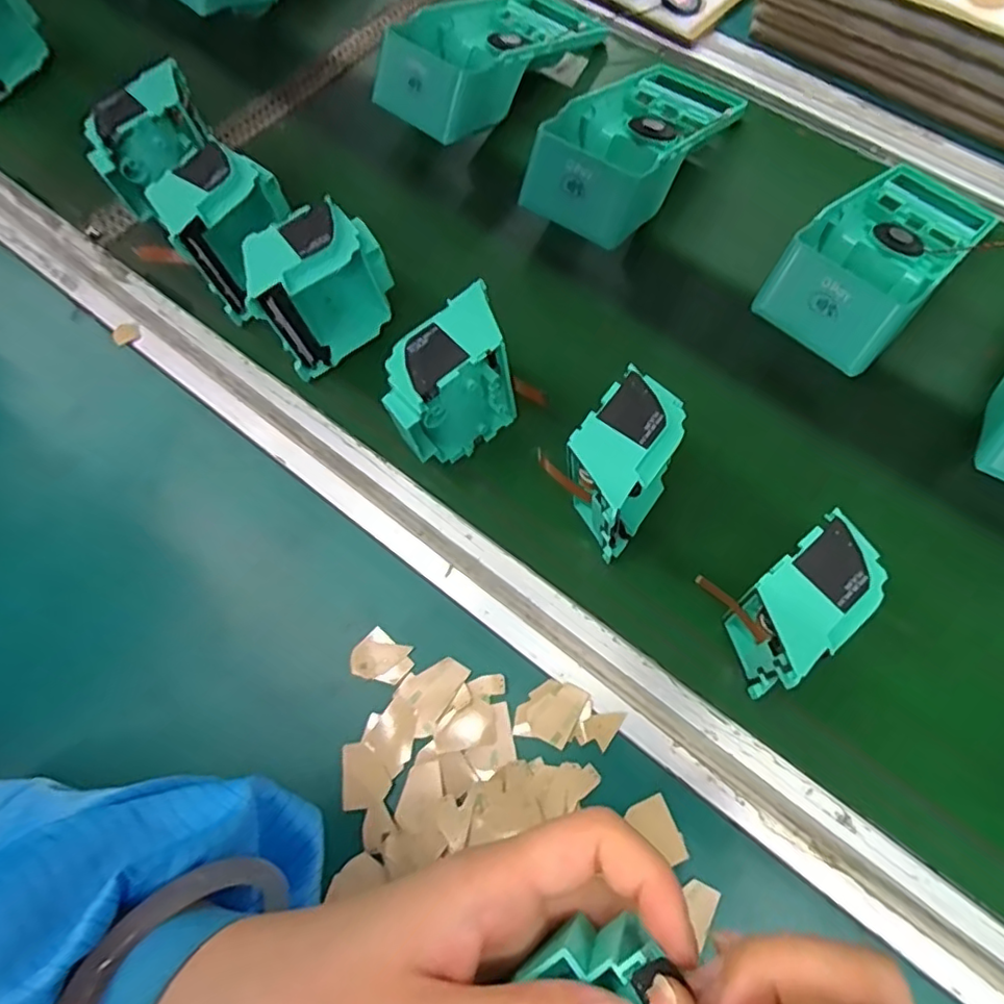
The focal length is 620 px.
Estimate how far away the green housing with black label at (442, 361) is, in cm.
33.6
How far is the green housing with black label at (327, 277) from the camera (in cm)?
36.4
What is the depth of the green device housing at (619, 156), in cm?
42.6
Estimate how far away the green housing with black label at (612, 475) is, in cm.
32.1
